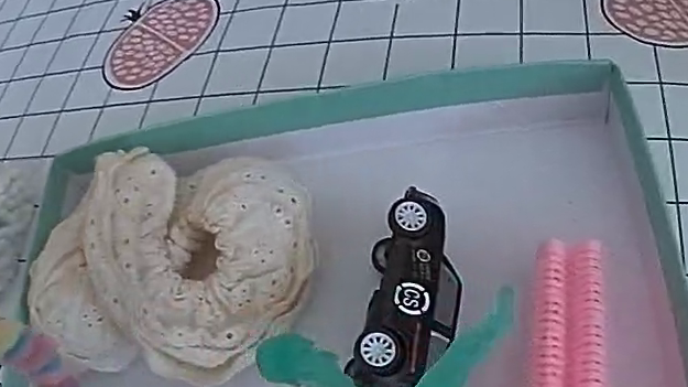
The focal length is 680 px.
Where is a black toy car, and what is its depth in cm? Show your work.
Pixel: (412, 311)
Edge pixels: (376, 289), (457, 308)
Apparent size = √((457 - 376)² + (308 - 289)²) = 83 px
Physical size ≈ 2.5 cm
Distance = focal length · physical size / apparent size = 680 · 2.5 / 83 = 20.5 cm
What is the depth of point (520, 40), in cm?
28.0
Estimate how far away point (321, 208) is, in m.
0.249
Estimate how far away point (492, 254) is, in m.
0.230
